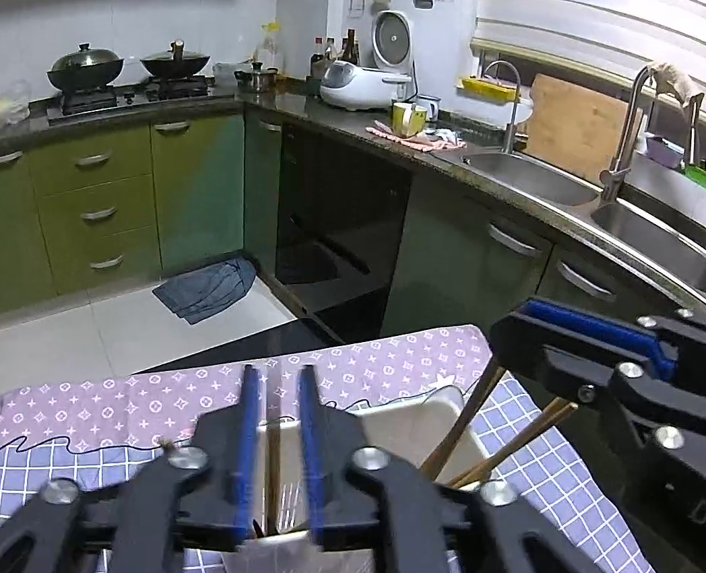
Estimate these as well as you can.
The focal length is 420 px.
what's the real distance the spot at (190, 494) to the spot at (476, 184)
(Unit: centimeters)
Around 89.9 cm.
The spot at (190, 494) closer than 4 cm to the lens?
No.
Would the spot at (156, 234) be farther from the viewpoint than the spot at (476, 184)?
Yes.
